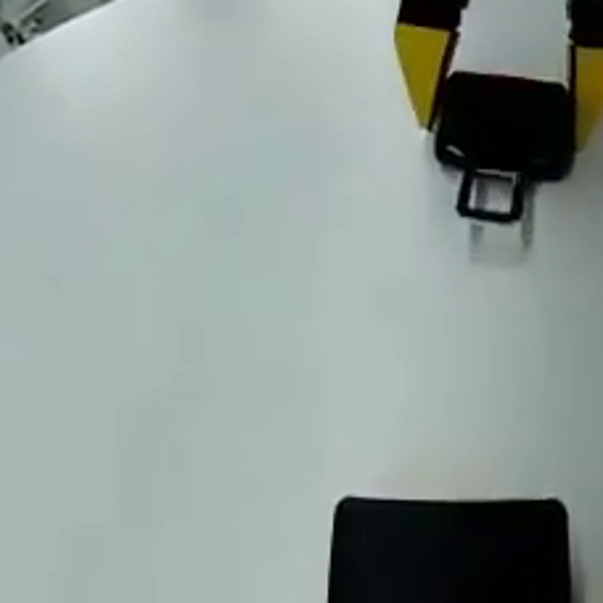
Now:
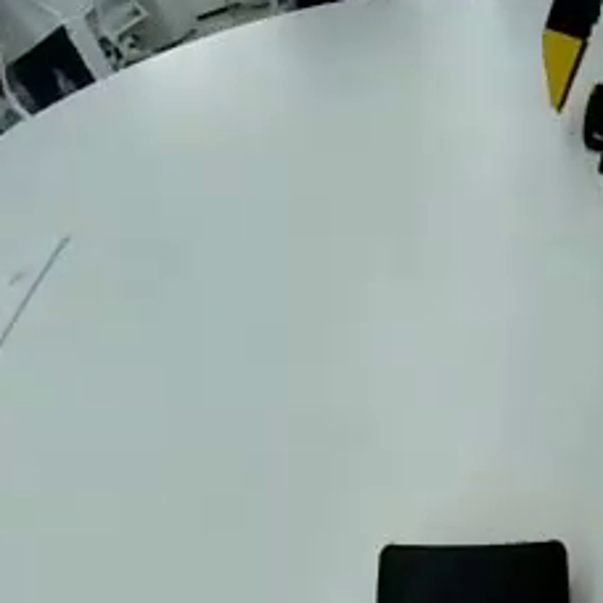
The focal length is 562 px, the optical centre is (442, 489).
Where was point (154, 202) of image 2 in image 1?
[41, 170]
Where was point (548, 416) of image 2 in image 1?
[487, 351]
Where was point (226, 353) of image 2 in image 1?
[118, 317]
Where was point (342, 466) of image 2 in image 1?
[255, 429]
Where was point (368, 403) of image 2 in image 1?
[280, 354]
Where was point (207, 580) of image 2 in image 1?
[117, 578]
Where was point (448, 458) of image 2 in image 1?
[376, 408]
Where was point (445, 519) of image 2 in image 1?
[380, 478]
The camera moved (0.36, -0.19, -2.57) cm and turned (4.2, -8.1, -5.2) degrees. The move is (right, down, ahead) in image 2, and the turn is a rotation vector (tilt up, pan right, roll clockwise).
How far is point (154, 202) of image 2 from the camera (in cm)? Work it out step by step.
Match in image 1: (41, 170)
Lens distortion: too large to triangulate
Estimated depth ≈ 30.9 cm
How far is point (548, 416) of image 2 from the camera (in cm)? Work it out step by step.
Match in image 1: (487, 351)
Lens distortion: small
Without the rotation = (487, 351) rotated by (-4.2, 8.1, 5.2) degrees = (578, 400)
Shift in x = 578 - 548 = 30 px
Pixels from centre = 578 - 442 = 136 px
Depth = (focal length × move right - pixels from centre × move ahead) / shift = (562 × 0.36 - 136 × (-2.57)) / 30 = (202.32 - (-349.52)) / 30 = 551.84 / 30 = 18.4 cm
